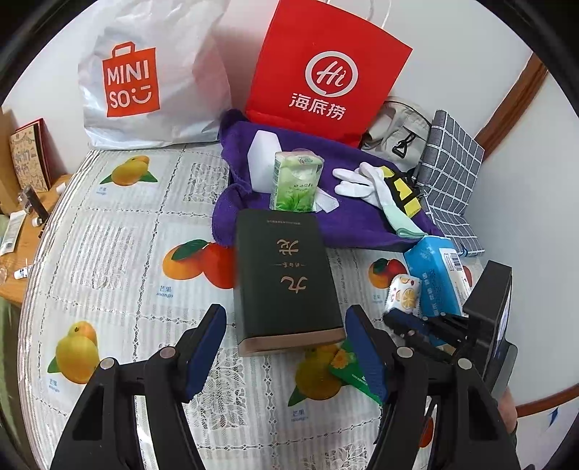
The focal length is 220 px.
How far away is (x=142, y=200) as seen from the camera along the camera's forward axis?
228mm

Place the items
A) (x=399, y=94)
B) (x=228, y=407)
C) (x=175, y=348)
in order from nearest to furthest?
(x=175, y=348) → (x=228, y=407) → (x=399, y=94)

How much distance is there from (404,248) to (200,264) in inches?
11.29

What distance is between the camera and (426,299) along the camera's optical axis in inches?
10.68

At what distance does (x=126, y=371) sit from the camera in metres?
0.061

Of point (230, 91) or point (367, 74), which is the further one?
point (230, 91)

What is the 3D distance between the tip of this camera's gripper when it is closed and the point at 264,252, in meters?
0.057

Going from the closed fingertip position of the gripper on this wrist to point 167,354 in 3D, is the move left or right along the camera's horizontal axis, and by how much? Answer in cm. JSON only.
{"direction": "left", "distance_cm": 4.5}

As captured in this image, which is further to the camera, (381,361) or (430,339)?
(430,339)

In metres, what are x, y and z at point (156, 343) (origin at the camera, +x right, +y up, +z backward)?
(-0.116, -0.083, -0.164)

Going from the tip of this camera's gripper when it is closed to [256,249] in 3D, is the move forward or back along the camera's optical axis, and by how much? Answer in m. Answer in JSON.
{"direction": "forward", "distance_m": 0.043}

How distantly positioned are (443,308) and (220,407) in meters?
0.290

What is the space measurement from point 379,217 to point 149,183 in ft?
1.142

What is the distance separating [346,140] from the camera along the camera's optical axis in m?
0.376

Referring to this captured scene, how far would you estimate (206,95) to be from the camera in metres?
0.230

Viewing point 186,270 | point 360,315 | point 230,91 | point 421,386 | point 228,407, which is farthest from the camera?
point 230,91

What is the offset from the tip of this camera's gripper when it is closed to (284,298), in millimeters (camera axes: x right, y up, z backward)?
(0, 1, -29)

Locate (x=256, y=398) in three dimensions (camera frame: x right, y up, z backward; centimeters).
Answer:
(-2.6, -13.2, -16.7)

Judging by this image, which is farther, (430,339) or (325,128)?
(325,128)

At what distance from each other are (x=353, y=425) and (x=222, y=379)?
145 millimetres

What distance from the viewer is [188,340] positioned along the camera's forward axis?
0.269 feet

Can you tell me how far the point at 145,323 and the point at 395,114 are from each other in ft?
1.675

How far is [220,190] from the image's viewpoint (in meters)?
0.273

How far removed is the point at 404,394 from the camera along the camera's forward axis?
0.051 meters

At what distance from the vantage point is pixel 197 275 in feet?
0.689

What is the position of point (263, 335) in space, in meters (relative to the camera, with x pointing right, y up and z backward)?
(-0.015, -0.056, -0.142)

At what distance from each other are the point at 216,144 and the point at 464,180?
1.899 ft
